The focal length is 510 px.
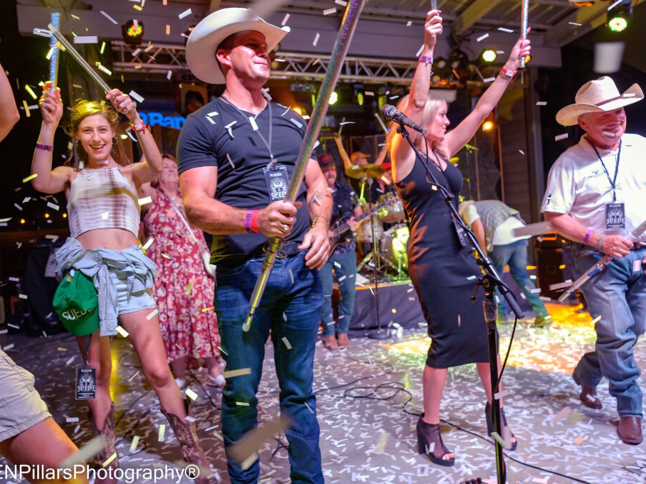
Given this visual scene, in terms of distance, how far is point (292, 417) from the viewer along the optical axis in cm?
183

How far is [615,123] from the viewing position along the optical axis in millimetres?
2656

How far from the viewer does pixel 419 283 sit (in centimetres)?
240

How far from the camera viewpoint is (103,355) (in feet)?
7.98

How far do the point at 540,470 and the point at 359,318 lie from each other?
133 inches

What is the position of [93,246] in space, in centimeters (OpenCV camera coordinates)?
(-106, 2, 235)

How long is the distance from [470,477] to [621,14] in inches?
252

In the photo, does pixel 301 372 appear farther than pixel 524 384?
No

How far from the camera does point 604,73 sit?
8.17 m

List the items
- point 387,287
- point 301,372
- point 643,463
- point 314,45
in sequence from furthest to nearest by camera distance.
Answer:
point 314,45, point 387,287, point 643,463, point 301,372

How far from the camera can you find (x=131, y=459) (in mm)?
2556

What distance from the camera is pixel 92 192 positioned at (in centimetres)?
238

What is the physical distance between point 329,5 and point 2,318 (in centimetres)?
682

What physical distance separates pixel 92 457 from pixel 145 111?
22.1 feet

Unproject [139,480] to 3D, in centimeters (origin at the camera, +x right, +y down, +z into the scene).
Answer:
(-84, 109, 233)

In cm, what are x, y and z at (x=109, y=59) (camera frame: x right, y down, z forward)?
(-303, -259, 723)

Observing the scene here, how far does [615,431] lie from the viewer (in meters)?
2.63

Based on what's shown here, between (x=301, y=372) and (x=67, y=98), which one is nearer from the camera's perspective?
(x=301, y=372)

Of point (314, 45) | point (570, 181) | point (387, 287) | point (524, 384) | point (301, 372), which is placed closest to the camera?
point (301, 372)

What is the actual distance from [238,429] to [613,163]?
7.41 ft

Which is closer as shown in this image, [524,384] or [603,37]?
[524,384]

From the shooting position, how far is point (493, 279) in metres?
1.72

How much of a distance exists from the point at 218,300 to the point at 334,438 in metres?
1.28
